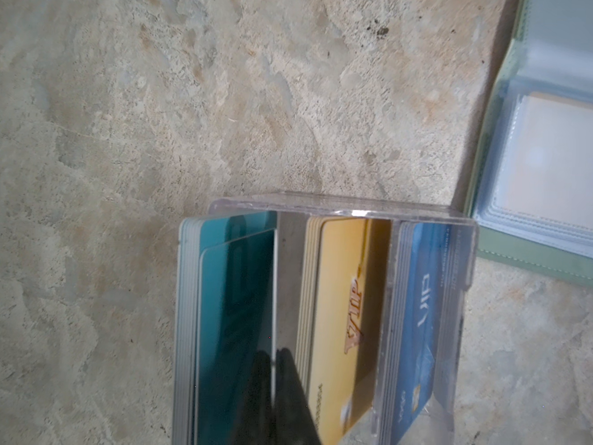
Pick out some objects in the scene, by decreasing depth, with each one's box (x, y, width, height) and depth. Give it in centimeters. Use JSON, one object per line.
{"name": "blue plastic card", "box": [390, 223, 60, 220], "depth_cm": 13.0}
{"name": "yellow plastic card", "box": [306, 219, 84, 226], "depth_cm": 11.5}
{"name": "blue plastic card", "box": [195, 230, 80, 215], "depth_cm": 9.9}

